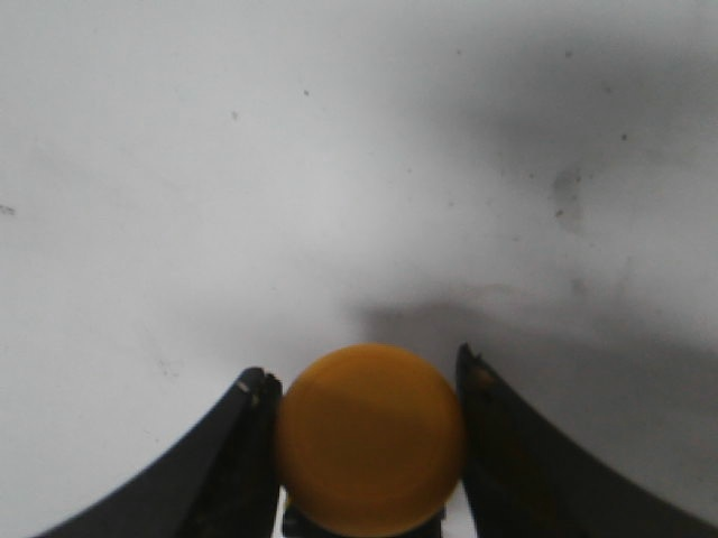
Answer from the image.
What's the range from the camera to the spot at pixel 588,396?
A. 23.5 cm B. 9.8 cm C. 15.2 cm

C.

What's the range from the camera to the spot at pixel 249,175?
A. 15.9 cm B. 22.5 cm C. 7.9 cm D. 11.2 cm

A.

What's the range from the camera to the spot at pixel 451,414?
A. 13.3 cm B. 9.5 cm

B.

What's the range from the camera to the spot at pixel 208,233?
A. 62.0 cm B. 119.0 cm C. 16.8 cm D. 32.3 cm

C.

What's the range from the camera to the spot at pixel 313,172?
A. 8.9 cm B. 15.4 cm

B.

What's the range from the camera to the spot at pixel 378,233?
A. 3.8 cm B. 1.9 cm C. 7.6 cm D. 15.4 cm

D.

